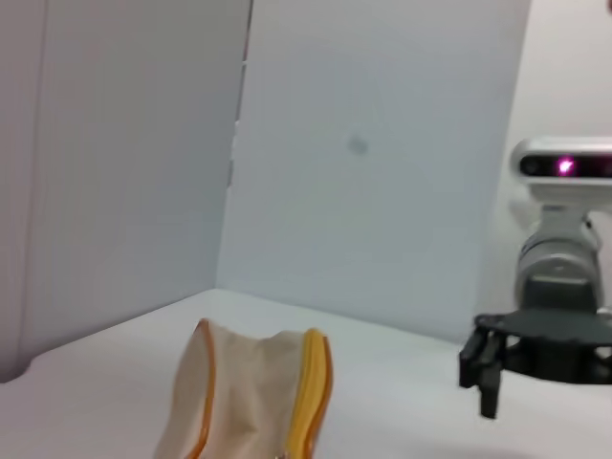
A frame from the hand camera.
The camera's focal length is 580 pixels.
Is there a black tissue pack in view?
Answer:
No
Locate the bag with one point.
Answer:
column 239, row 402
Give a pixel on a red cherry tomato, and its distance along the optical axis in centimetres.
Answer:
I can't tell, because I don't see any red cherry tomato.
